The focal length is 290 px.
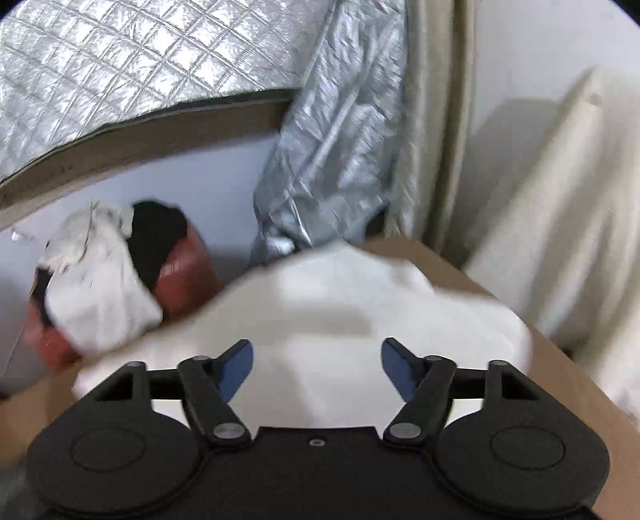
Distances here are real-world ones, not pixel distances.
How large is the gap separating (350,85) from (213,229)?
1.888ft

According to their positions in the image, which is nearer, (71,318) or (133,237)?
(71,318)

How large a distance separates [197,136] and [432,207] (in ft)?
2.61

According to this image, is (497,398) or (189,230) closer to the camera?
(497,398)

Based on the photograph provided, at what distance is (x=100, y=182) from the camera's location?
55.4 cm

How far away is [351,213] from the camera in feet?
3.10

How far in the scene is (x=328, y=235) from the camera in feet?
3.08

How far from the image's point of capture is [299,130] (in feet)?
2.49

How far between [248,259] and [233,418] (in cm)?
94.5

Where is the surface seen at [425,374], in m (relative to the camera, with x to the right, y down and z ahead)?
(0.037, 0.033, 0.092)

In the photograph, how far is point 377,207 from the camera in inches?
38.14

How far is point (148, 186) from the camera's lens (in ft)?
2.12

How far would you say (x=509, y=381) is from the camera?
74 mm

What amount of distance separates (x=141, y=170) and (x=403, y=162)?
2.482ft

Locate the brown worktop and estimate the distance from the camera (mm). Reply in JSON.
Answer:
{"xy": [560, 360], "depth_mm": 454}

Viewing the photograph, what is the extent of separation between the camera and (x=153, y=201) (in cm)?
64.6

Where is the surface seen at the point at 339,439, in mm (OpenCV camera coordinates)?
(5, 34, 56)

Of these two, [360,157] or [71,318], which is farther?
[360,157]
